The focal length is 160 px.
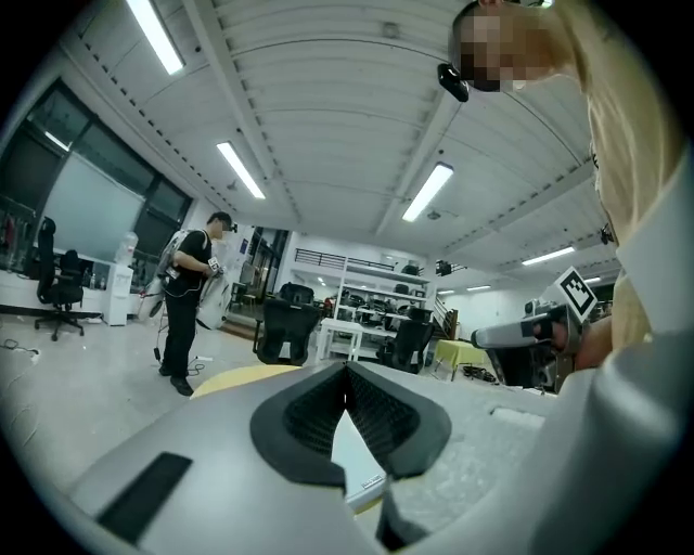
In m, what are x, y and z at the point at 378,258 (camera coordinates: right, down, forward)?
(0.997, -0.671, 5.427)

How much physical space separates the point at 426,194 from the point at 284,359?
8.785 ft

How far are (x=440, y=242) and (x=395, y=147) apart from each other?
3.10 meters

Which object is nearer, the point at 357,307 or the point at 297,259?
the point at 357,307

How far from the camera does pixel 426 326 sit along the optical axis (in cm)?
195.3

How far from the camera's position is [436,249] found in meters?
4.34

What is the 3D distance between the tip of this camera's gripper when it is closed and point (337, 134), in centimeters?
256.8

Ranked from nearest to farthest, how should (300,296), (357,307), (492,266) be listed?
(300,296), (357,307), (492,266)

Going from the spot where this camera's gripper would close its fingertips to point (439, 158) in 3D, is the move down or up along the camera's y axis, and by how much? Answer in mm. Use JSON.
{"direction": "up", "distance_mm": 1701}

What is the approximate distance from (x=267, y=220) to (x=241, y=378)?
4.72m

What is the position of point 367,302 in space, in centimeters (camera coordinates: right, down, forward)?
(39.7, 55.0, 362.3)

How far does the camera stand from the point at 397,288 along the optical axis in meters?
3.73

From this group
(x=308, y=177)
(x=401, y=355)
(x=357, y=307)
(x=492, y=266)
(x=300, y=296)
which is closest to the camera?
(x=300, y=296)

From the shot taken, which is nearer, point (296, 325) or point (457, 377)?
point (296, 325)

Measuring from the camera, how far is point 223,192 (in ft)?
10.61

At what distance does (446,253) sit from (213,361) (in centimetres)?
560.0

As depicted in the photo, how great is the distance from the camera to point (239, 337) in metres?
3.04

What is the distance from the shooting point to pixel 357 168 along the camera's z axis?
2.33m

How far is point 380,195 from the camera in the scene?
289.0cm

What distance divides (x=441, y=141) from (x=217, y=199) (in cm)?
495.0

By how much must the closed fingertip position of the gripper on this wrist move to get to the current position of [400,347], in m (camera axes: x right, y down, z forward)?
(0.662, 0.849, 1.888)

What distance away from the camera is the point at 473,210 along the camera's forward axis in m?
2.59

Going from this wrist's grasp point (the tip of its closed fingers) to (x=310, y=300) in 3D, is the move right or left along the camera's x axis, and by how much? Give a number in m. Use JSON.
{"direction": "left", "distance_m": 0.384}

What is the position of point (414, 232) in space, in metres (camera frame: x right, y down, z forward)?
(1.666, -1.173, 3.932)

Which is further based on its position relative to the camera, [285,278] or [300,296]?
[285,278]

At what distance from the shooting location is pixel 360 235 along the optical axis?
4382 mm

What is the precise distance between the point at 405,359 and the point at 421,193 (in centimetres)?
226.1
